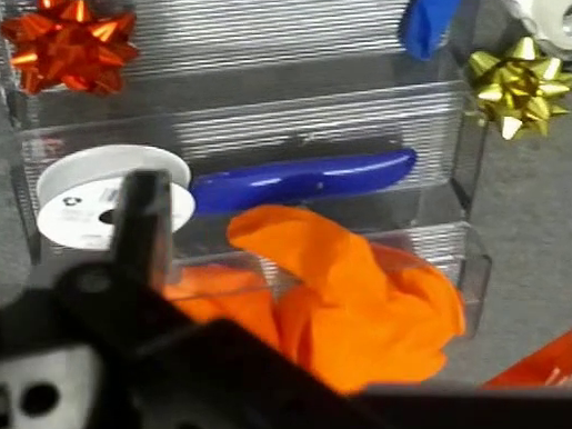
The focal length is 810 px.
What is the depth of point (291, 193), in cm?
46.4
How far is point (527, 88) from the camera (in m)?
0.474
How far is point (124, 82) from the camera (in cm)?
45.8
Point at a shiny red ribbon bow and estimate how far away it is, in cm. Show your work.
Position in the image: (70, 42)
Edge pixels: (9, 43), (132, 43)
Size in the image = 132 - 9 = 123 px
Physical size ≈ 6.3 cm
Depth = focal length * physical size / size in the image = 810 * 6.3 / 123 = 41.5 cm
